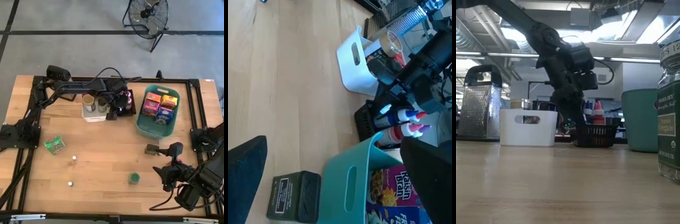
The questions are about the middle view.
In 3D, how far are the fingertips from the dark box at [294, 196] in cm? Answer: 15.9 centimeters
